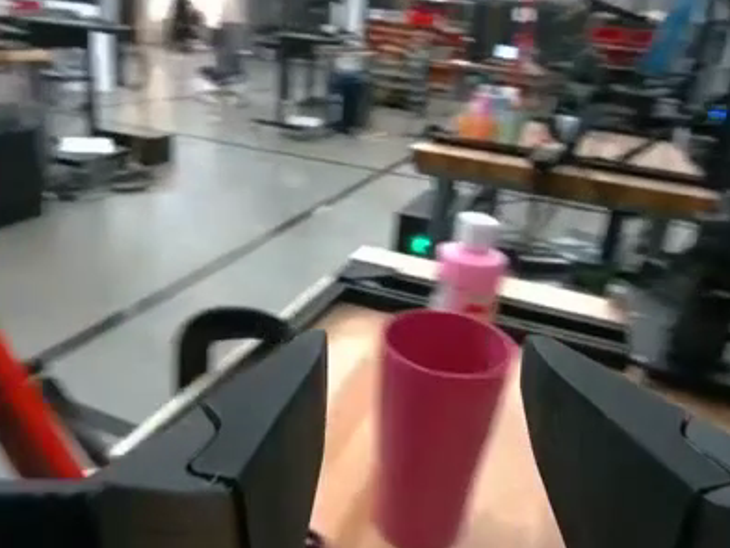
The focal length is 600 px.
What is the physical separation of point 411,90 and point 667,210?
4623 mm

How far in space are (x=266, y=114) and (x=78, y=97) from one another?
207.8 centimetres

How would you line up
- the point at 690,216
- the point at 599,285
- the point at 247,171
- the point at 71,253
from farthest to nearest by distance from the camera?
the point at 247,171 → the point at 71,253 → the point at 599,285 → the point at 690,216

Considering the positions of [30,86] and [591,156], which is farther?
[30,86]

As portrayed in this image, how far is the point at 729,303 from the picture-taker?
1.782 feet

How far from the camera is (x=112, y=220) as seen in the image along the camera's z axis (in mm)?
3333

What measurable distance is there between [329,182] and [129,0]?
8.023ft

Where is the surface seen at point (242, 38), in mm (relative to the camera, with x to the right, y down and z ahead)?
(-1108, -2136, 5425)

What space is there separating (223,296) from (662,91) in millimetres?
2055

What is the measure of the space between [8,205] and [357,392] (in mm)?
3142

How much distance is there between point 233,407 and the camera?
76 mm

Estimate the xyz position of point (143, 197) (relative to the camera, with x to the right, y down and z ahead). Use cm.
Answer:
(-137.8, -47.6, 376.5)

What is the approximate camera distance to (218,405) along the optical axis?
0.077 m

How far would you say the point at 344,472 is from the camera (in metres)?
0.421

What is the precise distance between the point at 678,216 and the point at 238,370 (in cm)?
131.8

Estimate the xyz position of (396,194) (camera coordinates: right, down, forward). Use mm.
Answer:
(230, -580, 4369)

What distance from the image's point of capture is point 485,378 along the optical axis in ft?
1.020

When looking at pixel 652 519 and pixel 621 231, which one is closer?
pixel 652 519

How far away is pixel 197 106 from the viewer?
571.9 cm

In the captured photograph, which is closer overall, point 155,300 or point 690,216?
point 690,216

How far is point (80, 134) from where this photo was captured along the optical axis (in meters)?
4.169

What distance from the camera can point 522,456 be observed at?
456 mm

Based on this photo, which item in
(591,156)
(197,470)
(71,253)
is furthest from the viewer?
(71,253)
